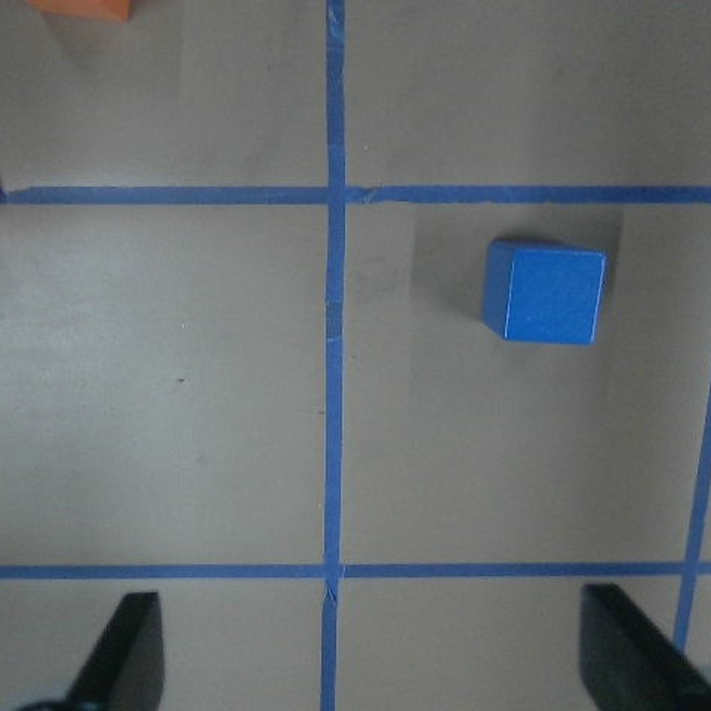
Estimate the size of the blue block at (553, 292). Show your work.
Physical size ≈ 6.3 cm
Edges: (484, 287), (600, 296)
Size in pixels = √((600 - 484)² + (296 - 287)²) = 116 px
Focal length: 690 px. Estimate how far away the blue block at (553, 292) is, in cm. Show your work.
Depth = focal length · physical size / size in pixels = 690 · 6.3 / 116 = 37.5 cm
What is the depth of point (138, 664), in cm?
12.8
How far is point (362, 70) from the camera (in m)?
0.382
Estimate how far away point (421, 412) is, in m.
0.430
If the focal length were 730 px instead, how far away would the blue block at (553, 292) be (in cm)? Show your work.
Depth = focal length · physical size / size in pixels = 730 · 6.3 / 116 = 39.6 cm
